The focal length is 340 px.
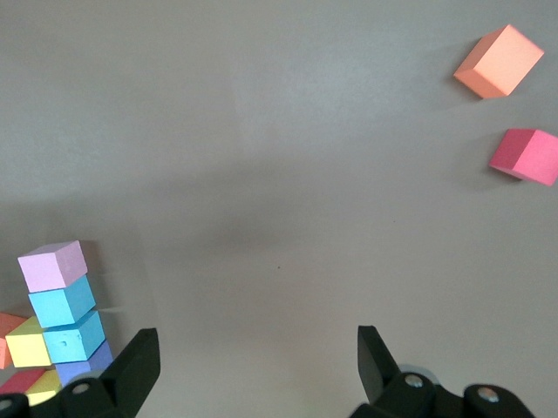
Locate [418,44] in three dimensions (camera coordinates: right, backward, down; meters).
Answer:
(0.193, -0.472, -0.234)

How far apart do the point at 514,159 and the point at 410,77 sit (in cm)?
18.4

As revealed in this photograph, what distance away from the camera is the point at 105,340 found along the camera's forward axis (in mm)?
611

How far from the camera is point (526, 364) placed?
0.592 meters

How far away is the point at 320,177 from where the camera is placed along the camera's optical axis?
1.721ft

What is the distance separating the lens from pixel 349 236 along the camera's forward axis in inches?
21.49

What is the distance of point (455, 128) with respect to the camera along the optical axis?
498 mm

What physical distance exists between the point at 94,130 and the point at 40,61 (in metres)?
0.122

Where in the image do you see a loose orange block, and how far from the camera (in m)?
[499,61], 0.421 m

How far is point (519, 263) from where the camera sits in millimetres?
546

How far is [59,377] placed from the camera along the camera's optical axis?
1.866 feet

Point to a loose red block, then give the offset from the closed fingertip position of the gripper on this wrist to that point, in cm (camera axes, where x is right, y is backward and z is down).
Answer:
(525,156), offset (34.1, -28.8, -13.3)

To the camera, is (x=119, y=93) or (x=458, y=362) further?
(x=458, y=362)

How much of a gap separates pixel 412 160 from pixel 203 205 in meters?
0.333

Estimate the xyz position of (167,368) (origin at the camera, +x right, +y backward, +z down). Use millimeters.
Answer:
(-211, -624, 295)

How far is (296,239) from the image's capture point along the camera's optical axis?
55.1 centimetres

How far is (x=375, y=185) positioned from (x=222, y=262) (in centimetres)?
27.8

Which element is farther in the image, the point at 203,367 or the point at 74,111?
the point at 203,367

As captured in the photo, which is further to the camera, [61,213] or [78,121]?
[61,213]
